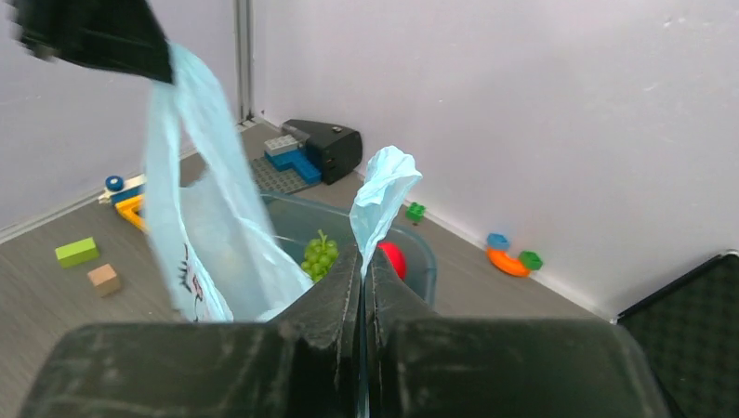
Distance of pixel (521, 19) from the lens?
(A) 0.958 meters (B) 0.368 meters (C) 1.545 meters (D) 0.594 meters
(D)
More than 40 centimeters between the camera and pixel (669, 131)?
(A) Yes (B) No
(A)
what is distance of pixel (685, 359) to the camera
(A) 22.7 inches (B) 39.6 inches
(A)
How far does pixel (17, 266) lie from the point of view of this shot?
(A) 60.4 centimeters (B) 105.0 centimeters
(A)
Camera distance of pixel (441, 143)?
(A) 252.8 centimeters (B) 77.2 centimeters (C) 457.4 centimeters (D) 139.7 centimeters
(B)
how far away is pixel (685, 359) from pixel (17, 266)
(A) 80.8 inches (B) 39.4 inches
(B)
